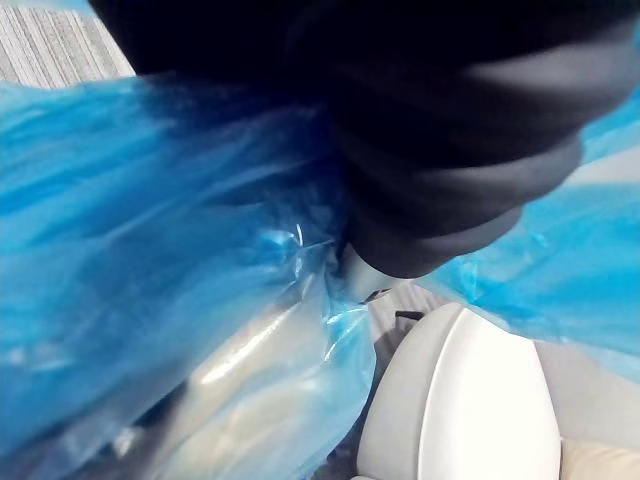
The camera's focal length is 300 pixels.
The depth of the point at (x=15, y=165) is 0.114 m.
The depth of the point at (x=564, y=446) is 0.714 m.
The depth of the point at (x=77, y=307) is 0.116 m.
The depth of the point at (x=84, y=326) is 0.116 m.
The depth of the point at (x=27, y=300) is 0.108 m.
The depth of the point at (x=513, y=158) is 0.072 m.
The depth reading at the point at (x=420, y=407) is 0.597 m.
